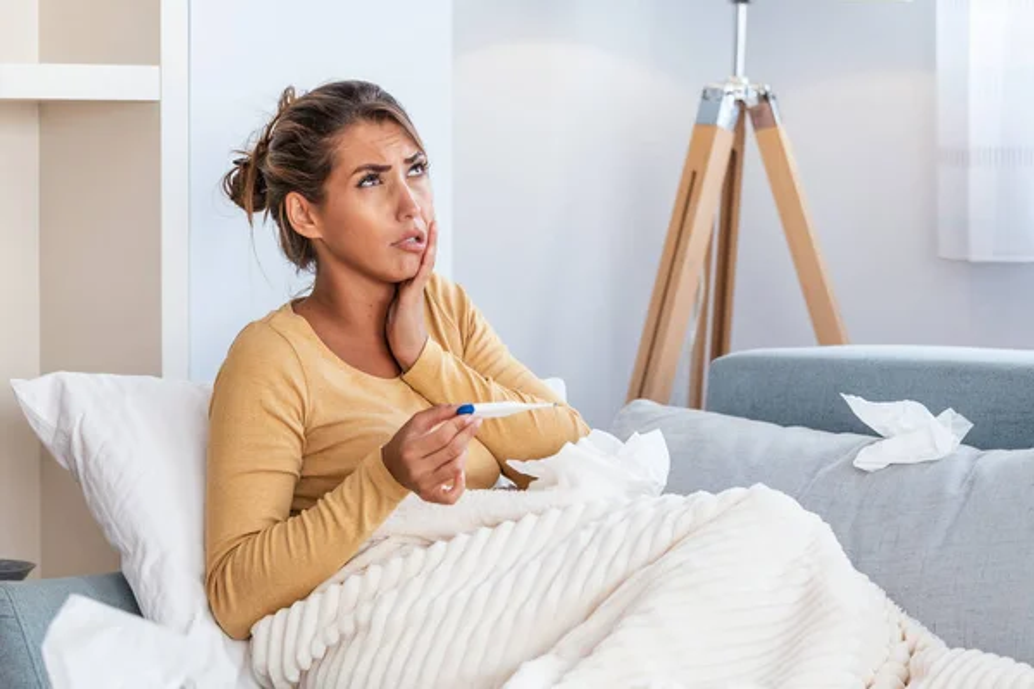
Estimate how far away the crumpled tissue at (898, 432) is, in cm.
265.0
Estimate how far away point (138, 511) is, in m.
2.525
